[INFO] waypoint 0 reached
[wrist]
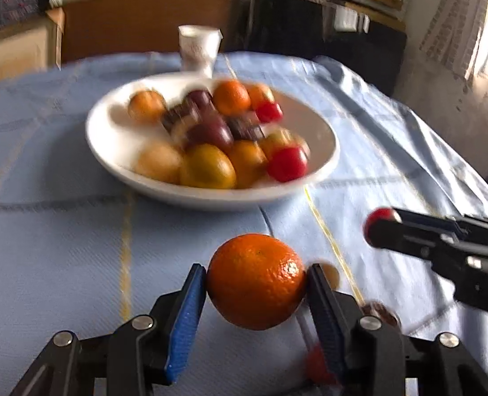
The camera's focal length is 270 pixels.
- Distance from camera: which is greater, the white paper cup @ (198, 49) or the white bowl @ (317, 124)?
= white paper cup
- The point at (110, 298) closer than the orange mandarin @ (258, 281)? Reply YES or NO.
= NO
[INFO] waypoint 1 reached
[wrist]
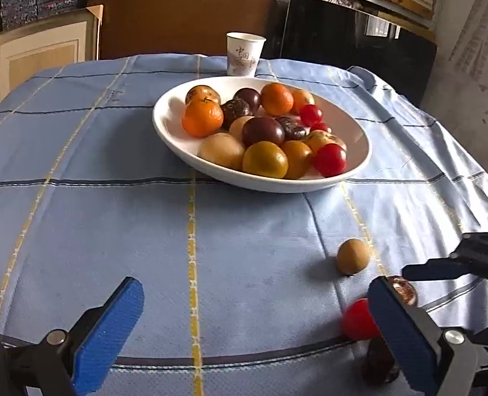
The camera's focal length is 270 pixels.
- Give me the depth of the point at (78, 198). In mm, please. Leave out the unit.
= 222
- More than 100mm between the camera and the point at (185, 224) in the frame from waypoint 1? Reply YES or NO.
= YES
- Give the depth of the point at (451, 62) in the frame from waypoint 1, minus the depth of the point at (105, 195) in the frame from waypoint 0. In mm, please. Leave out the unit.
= 924
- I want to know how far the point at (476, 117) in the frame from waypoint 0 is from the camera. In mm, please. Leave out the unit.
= 1010
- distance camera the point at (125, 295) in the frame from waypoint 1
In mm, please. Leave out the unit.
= 94
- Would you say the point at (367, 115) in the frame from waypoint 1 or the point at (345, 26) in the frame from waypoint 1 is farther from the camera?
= point at (345, 26) in the frame from waypoint 1
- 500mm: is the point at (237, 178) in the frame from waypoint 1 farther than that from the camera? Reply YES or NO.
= NO
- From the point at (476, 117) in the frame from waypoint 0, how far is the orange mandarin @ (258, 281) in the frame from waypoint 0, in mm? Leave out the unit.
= 1588
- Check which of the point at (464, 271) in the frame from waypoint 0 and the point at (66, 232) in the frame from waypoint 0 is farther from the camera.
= point at (66, 232) in the frame from waypoint 0
